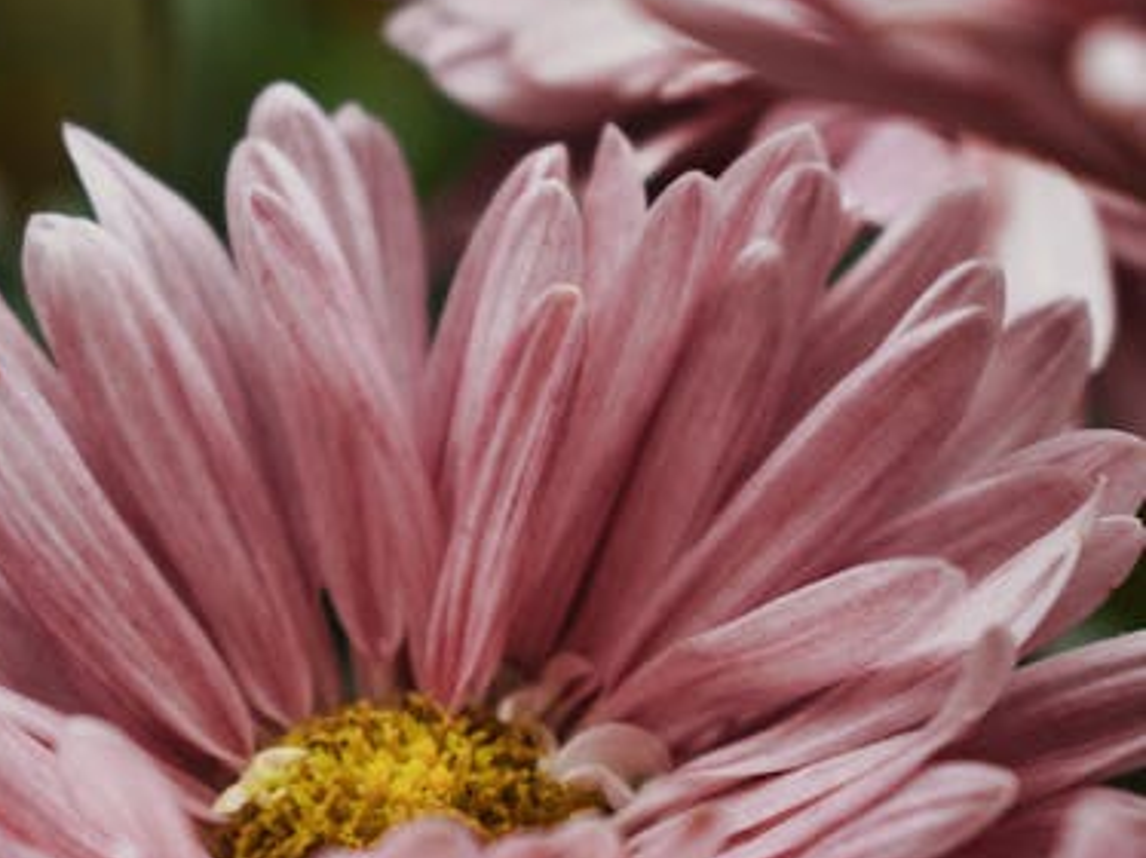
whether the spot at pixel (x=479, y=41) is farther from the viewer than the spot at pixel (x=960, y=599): yes
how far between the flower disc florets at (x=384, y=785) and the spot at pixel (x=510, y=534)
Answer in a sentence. Taking depth into account, the flower disc florets at (x=384, y=785) and the spot at pixel (x=510, y=534) are 19 millimetres apart.
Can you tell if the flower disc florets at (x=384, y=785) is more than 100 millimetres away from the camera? yes
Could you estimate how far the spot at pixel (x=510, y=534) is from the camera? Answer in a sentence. The range from the camera to the spot at pixel (x=510, y=534) is 231 millimetres.
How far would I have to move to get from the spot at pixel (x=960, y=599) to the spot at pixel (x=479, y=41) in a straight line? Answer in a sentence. The segment joining the spot at pixel (x=960, y=599) and the spot at pixel (x=479, y=41) has a length of 55 millimetres.
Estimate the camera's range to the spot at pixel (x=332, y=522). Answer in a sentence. Relative to the camera, the spot at pixel (x=332, y=522) sits at a depth of 237 millimetres.
